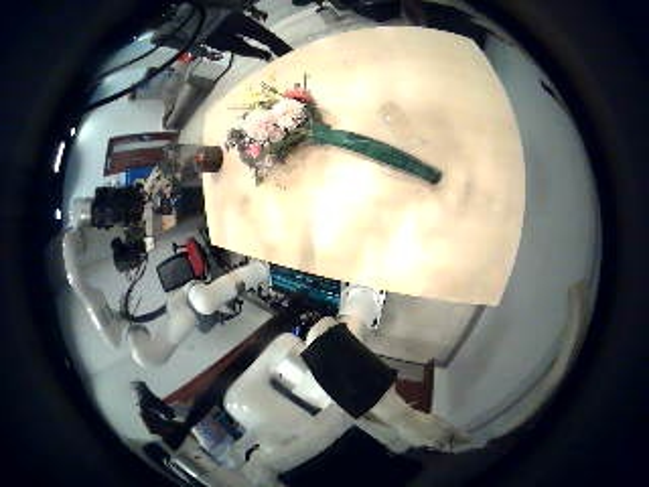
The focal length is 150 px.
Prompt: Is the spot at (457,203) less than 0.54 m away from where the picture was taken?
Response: Yes

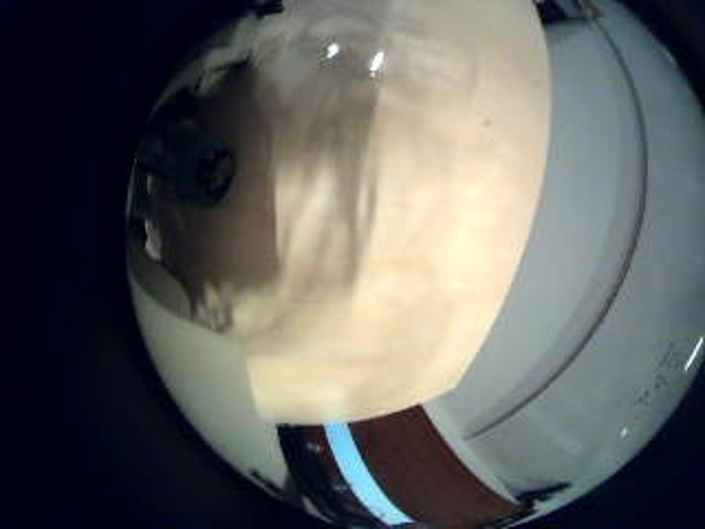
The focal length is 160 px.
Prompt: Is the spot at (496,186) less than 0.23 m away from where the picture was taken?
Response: Yes

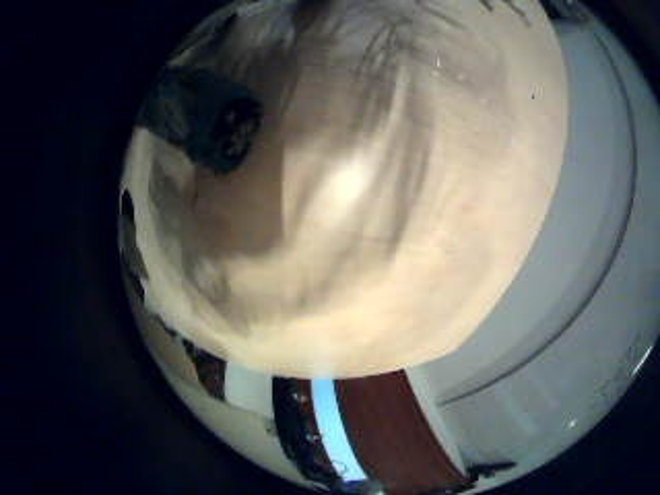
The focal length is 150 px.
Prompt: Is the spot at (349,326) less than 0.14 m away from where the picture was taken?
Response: Yes

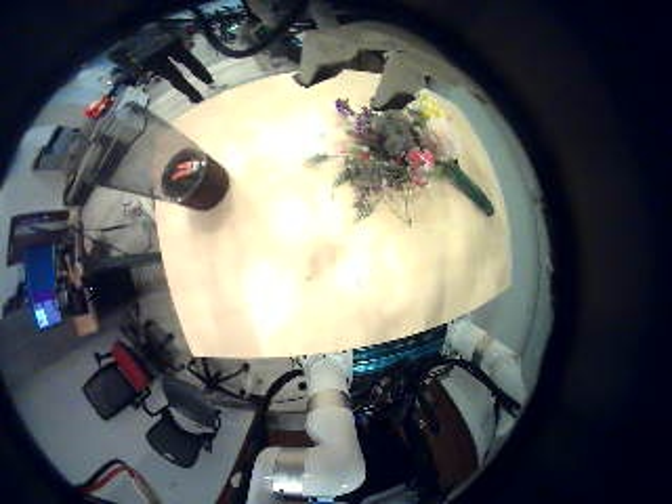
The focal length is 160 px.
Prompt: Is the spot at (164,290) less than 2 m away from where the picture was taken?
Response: Yes

